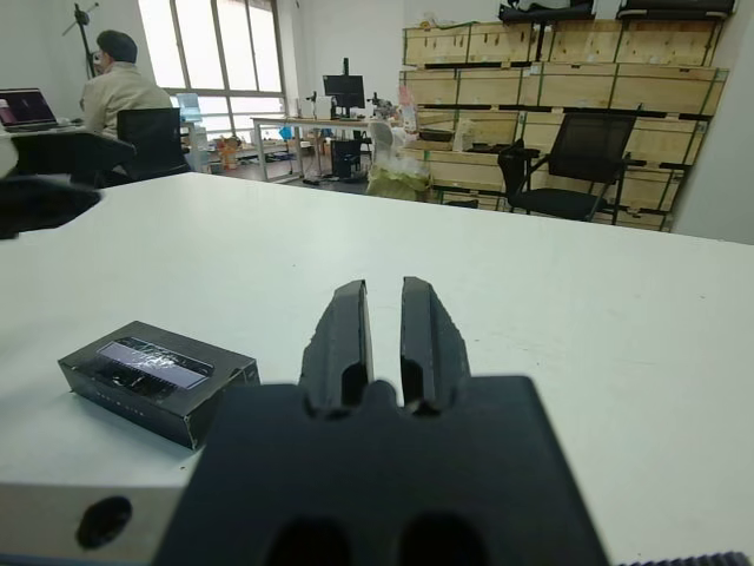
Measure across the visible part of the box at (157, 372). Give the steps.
Physical size ≈ 6.3 cm
Endpoints: (137, 423), (174, 334)
Size in the image = √((174 − 137)² + (423 − 334)²) = 96 px
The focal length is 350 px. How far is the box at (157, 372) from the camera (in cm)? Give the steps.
Distance = focal length × physical size / size in the image = 350 × 6.3 / 96 = 23.0 cm
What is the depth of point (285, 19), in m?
4.652
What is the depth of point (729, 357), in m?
0.268
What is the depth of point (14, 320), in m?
0.298
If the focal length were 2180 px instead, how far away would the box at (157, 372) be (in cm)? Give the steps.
Distance = focal length × physical size / size in the image = 2180 × 6.3 / 96 = 143.1 cm
